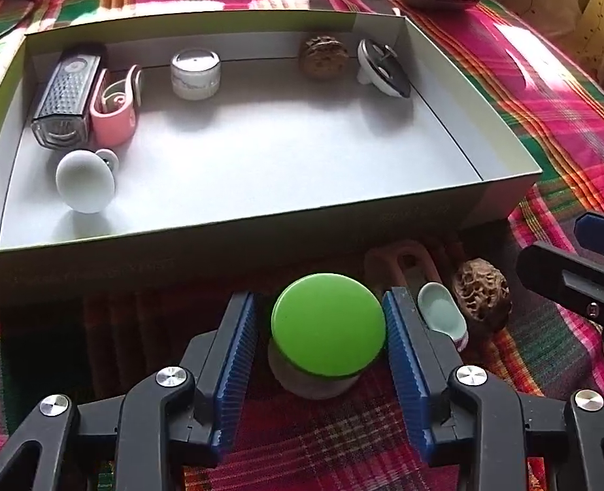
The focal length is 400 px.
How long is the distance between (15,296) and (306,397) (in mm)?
107

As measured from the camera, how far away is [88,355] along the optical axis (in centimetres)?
12.2

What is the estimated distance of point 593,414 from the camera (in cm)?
6.1

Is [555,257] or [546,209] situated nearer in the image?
[555,257]

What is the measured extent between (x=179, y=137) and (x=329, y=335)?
0.124m

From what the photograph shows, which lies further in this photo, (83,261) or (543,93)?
(543,93)

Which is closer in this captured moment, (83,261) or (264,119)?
(83,261)

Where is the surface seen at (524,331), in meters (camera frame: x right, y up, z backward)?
(0.096, -0.040, -0.155)

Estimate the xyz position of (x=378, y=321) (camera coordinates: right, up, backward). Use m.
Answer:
(0.022, -0.022, -0.114)

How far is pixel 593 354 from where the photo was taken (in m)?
0.148

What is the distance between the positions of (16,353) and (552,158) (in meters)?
0.310

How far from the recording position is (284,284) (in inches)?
5.91

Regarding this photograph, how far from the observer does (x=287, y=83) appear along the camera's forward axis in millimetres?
218

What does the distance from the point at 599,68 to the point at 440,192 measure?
800 millimetres

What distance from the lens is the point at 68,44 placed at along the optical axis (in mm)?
176

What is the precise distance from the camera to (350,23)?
8.78 inches

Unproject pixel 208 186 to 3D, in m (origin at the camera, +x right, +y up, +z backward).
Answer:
(-0.041, 0.025, -0.170)

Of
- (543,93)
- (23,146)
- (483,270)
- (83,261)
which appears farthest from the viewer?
(543,93)

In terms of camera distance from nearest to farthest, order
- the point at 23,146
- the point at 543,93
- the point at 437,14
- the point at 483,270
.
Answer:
the point at 483,270, the point at 23,146, the point at 543,93, the point at 437,14

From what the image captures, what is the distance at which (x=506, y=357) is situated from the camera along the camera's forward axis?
5.78 inches

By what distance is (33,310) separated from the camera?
12.5 cm
